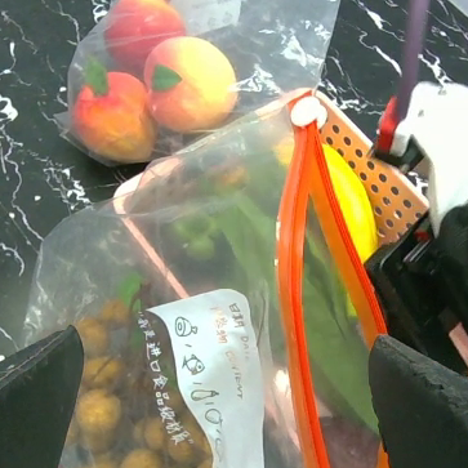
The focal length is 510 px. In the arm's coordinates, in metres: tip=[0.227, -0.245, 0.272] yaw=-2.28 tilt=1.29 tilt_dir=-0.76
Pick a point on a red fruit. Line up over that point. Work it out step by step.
Red fruit: pixel (141, 19)
Spot straight below the gripper: (170, 443)
Gap right in the picture ≈ -0.047 m
Gap up in the picture ≈ 0.343 m
Picture right, in the arm's axes = (cos(yaw), sin(yaw)) = (cos(-2.28), sin(-2.28)) = (-0.651, -0.759)
Picture up, in the arm's axes = (-sin(yaw), cos(yaw)) = (0.759, -0.651)
Move = gap right × picture right + gap up × picture up = -0.047 × (-0.651, -0.759) + 0.343 × (0.759, -0.651) = (0.291, -0.188) m
New position = tip + move = (0.227, -0.245) + (0.291, -0.188) = (0.518, -0.433) m
Length of the move = √(0.291² + (-0.188)²) = 0.346 m
Lined up before the move (within 0.02 m)? 0.346 ≥ 0.02, so no
